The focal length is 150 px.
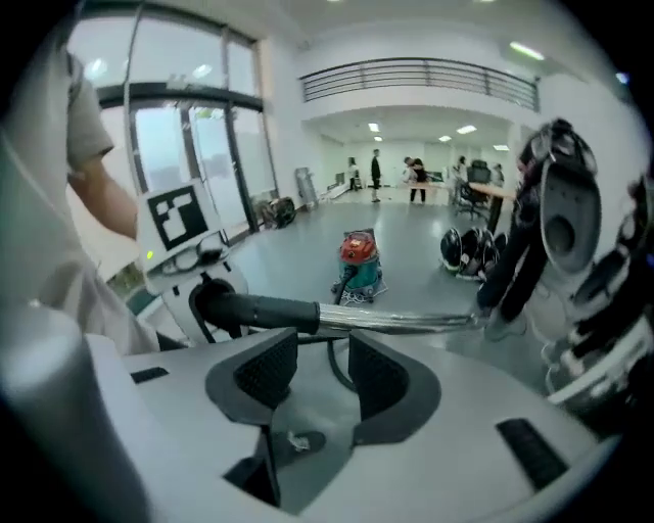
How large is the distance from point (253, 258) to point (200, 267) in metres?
2.121

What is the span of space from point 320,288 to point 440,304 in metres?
1.004

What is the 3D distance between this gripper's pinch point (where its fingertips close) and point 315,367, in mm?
899

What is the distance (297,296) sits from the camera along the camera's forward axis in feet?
4.380

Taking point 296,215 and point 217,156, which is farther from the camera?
point 296,215

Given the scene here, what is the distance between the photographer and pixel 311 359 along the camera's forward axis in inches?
32.85

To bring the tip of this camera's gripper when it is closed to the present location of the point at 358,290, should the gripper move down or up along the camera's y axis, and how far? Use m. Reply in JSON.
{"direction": "down", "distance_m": 0.212}

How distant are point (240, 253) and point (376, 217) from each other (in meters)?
2.583

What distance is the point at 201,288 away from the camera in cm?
15.3

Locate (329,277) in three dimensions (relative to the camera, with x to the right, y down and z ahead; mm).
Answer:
(71, 205, 1510)

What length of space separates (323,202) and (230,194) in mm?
2904

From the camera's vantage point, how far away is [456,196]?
326.8 cm

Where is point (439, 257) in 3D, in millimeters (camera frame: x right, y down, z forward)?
(1296, 16, 1468)

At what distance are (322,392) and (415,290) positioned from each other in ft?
3.333

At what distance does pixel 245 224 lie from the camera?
281.2 centimetres

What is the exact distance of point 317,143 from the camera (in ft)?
14.190

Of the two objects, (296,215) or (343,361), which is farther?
(296,215)

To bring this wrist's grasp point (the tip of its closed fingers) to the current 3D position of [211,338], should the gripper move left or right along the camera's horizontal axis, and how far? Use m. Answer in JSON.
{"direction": "left", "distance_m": 0.120}

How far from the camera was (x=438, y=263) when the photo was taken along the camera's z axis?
140.2 centimetres

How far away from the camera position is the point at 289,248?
7.203 ft

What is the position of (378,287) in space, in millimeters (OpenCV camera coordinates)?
(479, 265, 1260)

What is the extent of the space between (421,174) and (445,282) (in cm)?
393.5

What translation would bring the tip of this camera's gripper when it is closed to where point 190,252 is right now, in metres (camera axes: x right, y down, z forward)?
(-0.133, -0.057, 0.030)

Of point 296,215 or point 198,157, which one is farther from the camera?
point 296,215

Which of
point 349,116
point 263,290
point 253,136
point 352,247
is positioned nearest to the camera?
point 352,247

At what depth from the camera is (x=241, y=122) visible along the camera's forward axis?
7.247ft

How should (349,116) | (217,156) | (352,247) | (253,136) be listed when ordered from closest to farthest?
(352,247) → (217,156) → (253,136) → (349,116)
